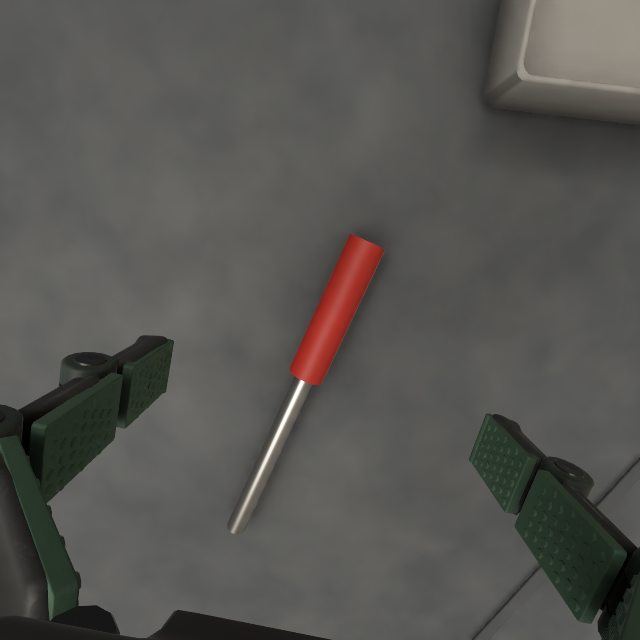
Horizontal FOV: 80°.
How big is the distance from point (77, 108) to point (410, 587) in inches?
18.82

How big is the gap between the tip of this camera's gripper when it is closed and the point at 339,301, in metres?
0.11

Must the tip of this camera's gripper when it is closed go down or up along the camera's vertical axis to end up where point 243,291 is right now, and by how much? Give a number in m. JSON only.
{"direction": "up", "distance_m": 0.058}

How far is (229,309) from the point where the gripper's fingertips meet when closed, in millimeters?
154

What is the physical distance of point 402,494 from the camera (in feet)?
1.08

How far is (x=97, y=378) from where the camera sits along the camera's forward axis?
0.12 m

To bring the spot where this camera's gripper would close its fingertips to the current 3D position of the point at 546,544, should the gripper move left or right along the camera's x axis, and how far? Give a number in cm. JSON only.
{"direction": "right", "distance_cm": 6.7}

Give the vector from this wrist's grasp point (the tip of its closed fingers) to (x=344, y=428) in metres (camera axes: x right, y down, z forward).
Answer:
(0.018, 0.055, 0.150)

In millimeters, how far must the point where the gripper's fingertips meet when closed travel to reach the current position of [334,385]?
143

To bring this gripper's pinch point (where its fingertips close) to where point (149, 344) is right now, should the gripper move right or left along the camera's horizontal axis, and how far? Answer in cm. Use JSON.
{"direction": "left", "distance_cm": 6.9}

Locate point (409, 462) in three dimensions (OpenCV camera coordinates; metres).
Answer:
(0.076, 0.121, 0.323)

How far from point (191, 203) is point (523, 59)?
226 millimetres

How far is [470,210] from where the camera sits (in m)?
0.28

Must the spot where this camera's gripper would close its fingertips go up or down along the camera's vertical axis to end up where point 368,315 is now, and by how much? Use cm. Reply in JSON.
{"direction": "up", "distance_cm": 3.9}

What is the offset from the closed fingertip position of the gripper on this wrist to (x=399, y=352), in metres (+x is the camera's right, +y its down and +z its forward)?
(0.060, -0.010, 0.135)

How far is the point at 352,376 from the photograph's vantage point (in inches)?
12.05

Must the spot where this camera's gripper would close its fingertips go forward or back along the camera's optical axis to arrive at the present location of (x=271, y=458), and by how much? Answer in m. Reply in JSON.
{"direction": "forward", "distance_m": 0.132}

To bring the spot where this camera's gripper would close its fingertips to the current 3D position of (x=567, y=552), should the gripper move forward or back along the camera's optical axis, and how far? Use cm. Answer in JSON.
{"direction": "back", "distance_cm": 5.8}

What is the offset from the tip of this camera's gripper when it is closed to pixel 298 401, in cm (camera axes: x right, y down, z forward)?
(-1.9, 2.6, 12.2)

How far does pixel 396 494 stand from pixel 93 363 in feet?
0.94
